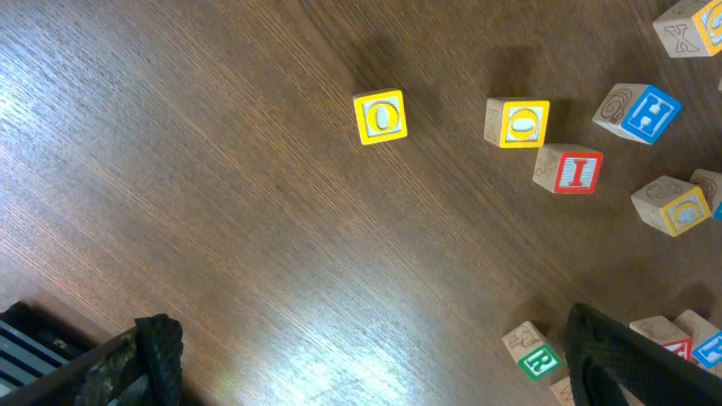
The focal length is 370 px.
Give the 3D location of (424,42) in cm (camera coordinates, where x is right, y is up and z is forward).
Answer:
(4.3, 10.9, 24.7)

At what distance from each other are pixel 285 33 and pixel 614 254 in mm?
317

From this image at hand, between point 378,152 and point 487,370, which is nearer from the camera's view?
point 378,152

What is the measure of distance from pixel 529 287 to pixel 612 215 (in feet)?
0.29

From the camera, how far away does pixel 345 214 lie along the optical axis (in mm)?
288

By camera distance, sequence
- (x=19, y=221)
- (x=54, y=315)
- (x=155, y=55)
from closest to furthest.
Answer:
1. (x=155, y=55)
2. (x=19, y=221)
3. (x=54, y=315)

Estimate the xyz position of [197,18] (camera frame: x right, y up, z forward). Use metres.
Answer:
(-0.106, 0.121, 0.237)

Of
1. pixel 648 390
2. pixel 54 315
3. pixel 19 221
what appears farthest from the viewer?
pixel 54 315

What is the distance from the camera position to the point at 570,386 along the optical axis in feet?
0.28

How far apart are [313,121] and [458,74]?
0.352ft

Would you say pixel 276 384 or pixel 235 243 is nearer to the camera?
pixel 235 243

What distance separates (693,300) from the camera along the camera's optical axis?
13.05 inches

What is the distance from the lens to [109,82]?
24.8cm

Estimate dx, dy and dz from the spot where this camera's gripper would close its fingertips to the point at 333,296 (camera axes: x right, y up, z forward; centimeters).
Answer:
(-2.3, -4.5, 21.9)

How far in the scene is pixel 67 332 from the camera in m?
0.32

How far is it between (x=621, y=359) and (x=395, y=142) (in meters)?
0.21

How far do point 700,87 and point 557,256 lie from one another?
0.522 feet

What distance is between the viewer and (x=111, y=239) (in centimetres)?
28.8

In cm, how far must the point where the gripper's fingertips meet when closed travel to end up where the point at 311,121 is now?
19.4

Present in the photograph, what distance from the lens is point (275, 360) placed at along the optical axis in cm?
33.6

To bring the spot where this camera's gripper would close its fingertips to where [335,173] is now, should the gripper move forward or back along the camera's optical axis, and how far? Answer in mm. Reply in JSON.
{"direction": "forward", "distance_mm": 181}

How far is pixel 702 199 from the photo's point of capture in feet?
0.86

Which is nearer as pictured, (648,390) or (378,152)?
(648,390)

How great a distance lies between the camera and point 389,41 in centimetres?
24.6

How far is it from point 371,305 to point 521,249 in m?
0.14

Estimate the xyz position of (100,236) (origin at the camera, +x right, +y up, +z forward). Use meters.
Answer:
(-0.205, -0.025, 0.286)

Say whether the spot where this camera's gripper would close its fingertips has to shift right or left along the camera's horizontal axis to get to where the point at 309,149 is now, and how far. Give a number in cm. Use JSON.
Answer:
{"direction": "left", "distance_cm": 3.7}
